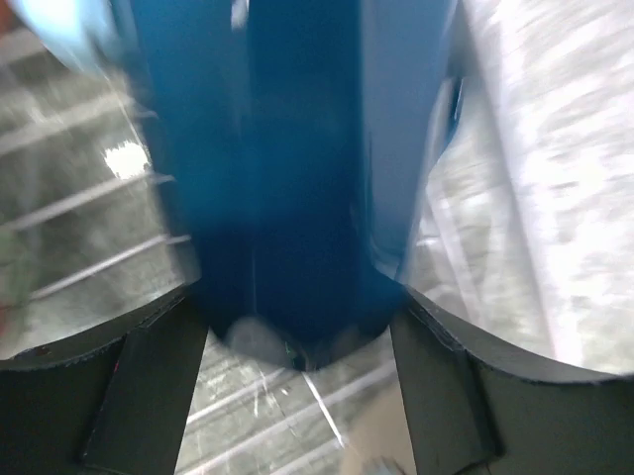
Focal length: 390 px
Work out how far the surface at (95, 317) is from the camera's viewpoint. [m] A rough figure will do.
The surface at (95, 317) sits about 0.19 m away.

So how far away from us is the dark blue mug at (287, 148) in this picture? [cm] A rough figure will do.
I'd estimate 11 cm.

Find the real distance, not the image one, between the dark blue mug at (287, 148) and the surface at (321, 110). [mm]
Close to 14 mm.

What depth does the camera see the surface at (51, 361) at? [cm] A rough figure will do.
It's 7 cm away.

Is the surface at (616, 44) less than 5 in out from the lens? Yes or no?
no

